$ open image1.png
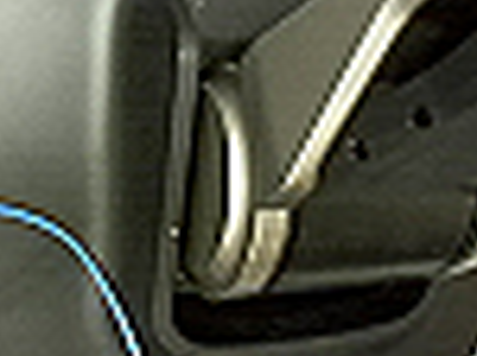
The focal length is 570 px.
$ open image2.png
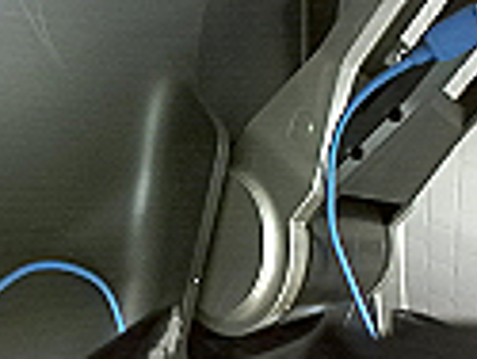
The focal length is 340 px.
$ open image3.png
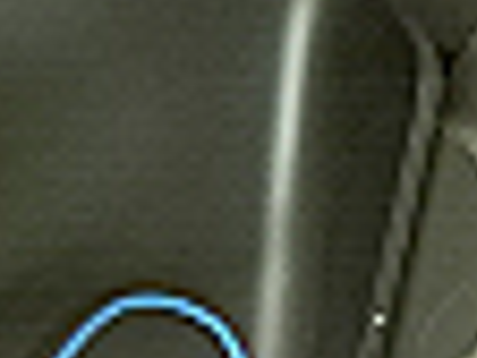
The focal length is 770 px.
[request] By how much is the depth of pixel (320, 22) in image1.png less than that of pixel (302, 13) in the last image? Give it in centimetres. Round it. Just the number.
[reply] 8
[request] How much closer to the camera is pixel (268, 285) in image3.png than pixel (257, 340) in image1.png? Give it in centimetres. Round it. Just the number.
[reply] 5
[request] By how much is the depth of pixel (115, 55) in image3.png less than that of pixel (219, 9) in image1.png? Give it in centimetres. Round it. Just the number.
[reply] 11
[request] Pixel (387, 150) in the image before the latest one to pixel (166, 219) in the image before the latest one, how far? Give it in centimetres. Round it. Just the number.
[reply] 15
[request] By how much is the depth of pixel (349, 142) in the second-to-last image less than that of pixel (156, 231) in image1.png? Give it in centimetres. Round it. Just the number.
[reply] 11
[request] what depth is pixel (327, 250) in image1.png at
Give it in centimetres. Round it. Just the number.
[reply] 29
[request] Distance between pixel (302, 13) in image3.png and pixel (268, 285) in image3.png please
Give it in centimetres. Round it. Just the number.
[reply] 11
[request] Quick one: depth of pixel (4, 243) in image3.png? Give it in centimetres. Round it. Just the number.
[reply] 26
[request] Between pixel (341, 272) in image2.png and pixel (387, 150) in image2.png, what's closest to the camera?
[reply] pixel (387, 150) in image2.png
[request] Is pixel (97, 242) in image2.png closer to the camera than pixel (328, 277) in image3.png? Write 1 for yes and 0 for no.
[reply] 1
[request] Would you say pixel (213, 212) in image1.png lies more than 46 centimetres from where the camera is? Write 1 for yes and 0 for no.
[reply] 0
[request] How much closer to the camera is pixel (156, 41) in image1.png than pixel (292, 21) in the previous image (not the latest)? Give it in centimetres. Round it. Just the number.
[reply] 11
